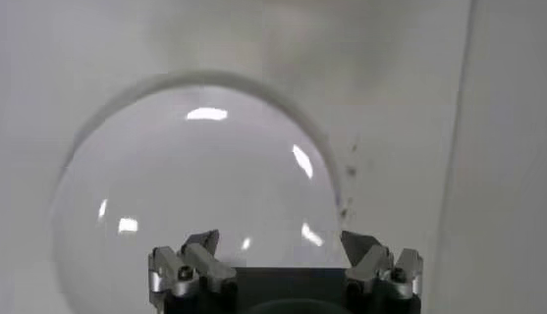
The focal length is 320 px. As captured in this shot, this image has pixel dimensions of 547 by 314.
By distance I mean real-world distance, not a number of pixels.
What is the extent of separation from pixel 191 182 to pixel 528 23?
18.70 inches

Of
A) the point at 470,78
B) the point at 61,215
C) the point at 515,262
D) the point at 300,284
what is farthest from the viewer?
the point at 470,78

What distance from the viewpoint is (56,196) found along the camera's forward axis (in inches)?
12.69

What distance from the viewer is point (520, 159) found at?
406mm

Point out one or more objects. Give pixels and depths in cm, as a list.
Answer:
- bare plate [145, 195]: 35.4 cm

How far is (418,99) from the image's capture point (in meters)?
0.434

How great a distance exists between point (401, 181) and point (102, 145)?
36.7 cm

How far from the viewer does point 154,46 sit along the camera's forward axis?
0.356 meters

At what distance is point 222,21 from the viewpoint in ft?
1.221

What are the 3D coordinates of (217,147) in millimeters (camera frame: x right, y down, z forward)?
(-65, -11, 370)

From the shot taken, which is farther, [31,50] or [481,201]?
[481,201]

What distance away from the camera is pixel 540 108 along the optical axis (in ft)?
1.363

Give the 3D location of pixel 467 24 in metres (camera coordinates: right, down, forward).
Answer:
(0.268, -0.184, 0.450)

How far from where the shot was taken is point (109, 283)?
1.136 feet

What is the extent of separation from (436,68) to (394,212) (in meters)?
0.203

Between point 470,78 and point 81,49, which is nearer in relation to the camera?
point 81,49

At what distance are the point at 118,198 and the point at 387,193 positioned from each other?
0.330m

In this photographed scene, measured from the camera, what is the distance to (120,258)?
1.145ft
